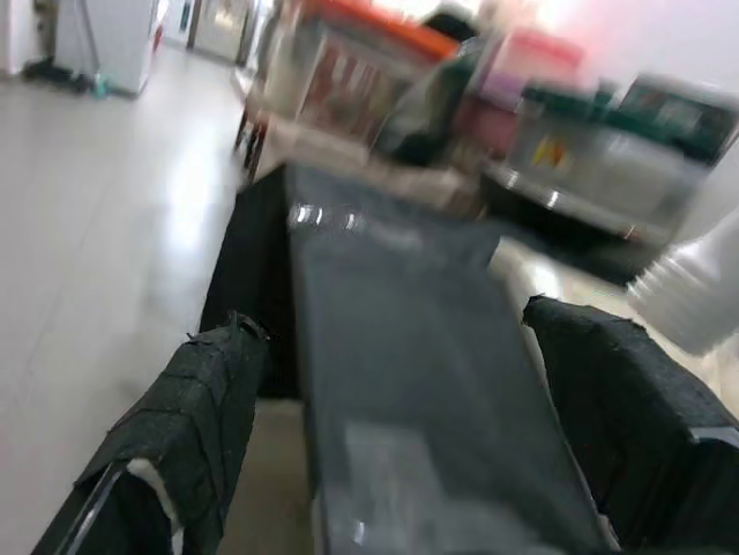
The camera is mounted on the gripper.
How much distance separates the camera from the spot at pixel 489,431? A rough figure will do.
36 centimeters.
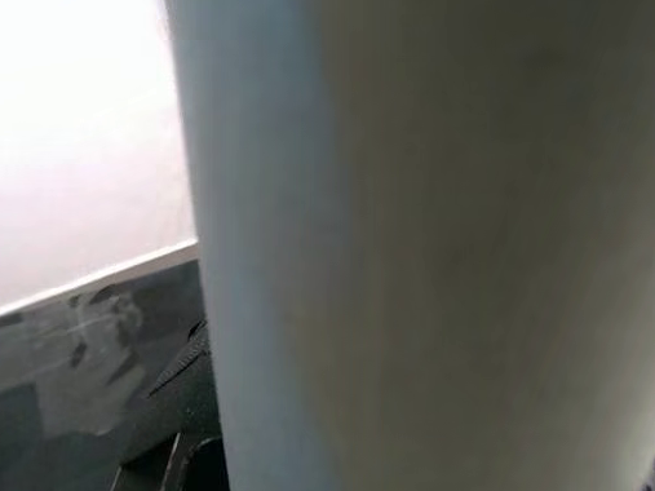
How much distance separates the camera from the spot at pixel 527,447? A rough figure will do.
5 centimeters.
